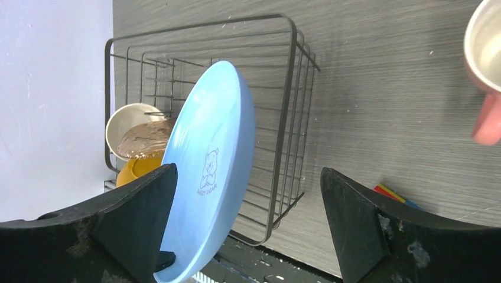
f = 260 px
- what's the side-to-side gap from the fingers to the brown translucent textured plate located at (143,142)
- 7 in to the left
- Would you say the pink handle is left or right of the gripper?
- Right
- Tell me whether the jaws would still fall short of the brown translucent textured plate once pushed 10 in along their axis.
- Nope
